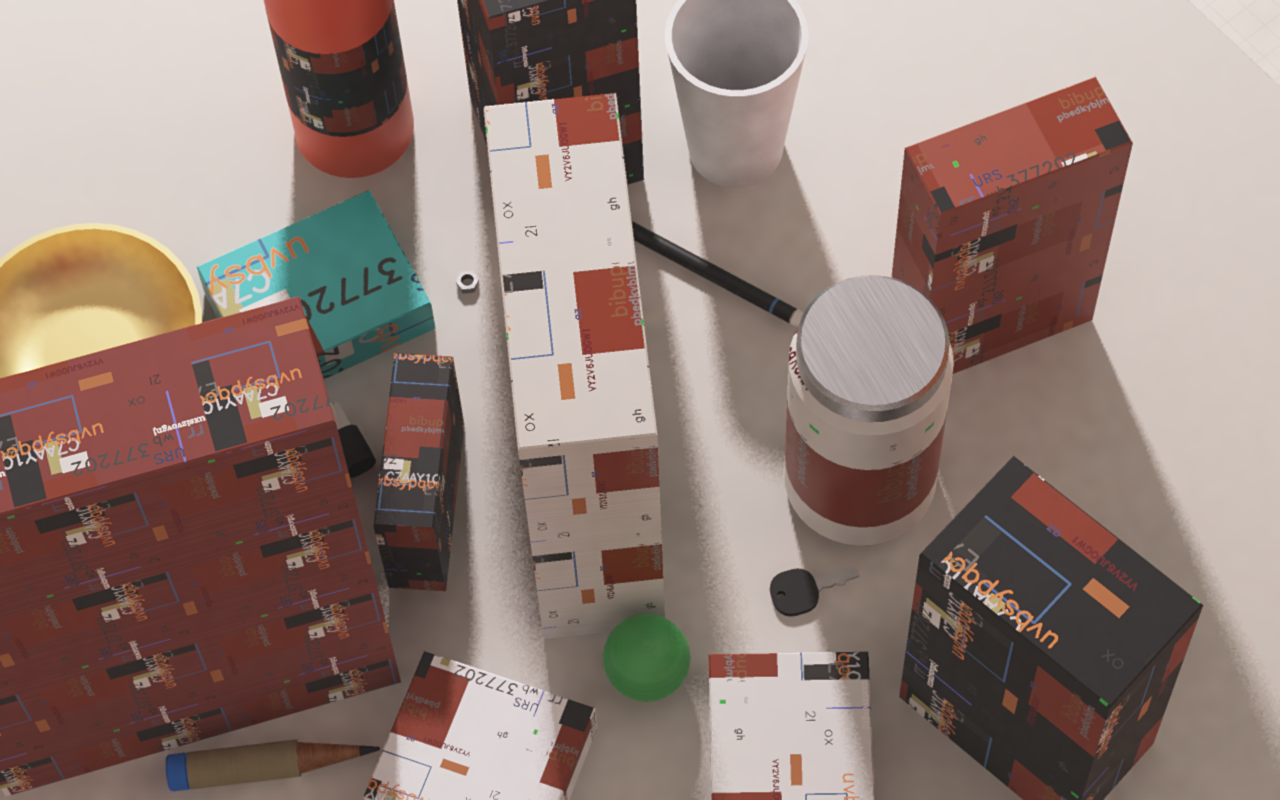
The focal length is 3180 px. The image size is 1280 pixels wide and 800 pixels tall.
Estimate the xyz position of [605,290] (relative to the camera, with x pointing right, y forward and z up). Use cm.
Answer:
(-1.4, 131.1, 4.5)

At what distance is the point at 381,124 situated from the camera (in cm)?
154.3

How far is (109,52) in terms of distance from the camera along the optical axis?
1.613 metres

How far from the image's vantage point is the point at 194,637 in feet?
4.416

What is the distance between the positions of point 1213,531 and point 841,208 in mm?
243

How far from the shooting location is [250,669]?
139.4 cm

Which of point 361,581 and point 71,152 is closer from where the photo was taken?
point 361,581

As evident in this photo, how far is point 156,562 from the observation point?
127.1 centimetres

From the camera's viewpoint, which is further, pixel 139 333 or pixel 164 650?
pixel 139 333

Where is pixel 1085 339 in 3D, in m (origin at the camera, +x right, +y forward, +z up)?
(0.214, 1.529, 0.029)

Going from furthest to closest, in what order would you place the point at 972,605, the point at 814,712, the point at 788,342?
the point at 788,342
the point at 814,712
the point at 972,605

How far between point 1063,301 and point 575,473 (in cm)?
30.7

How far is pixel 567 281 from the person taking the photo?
51.71 inches

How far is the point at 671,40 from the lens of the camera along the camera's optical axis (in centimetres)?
148.7

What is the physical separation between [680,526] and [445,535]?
112mm

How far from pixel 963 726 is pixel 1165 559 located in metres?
0.138

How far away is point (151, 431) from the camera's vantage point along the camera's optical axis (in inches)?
47.59
